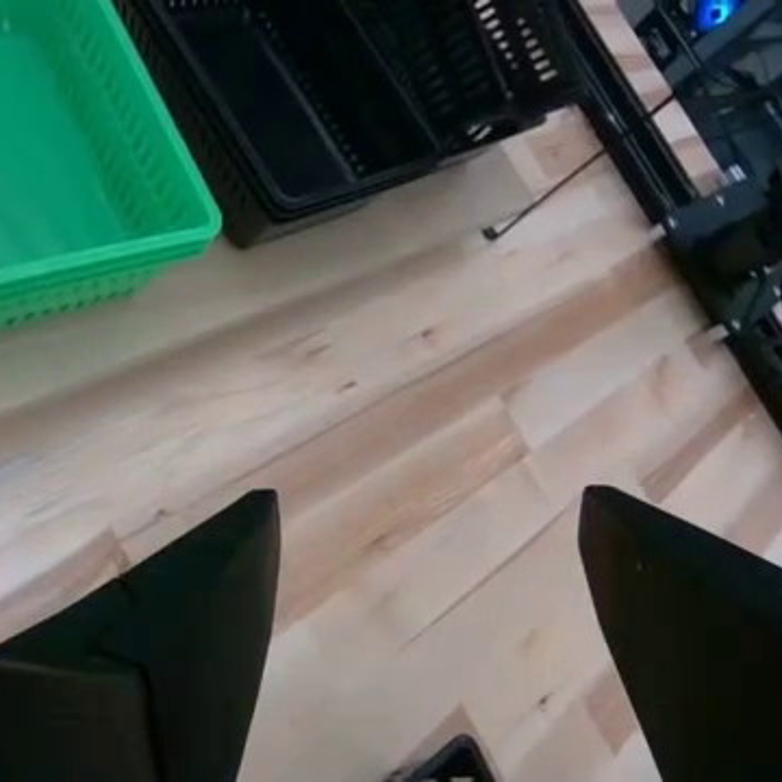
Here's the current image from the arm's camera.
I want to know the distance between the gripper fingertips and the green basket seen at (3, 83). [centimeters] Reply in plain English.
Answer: That's about 30.6 centimetres.
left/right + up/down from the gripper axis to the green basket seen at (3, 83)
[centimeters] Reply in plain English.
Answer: You'd move 17.1 centimetres left and 8.1 centimetres up.
